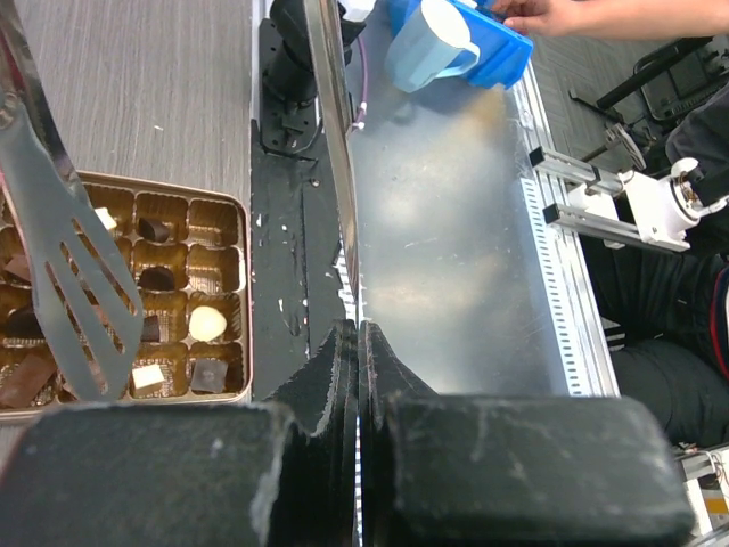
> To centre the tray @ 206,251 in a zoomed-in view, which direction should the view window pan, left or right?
Left.
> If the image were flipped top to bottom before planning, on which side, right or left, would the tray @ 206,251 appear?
Left.
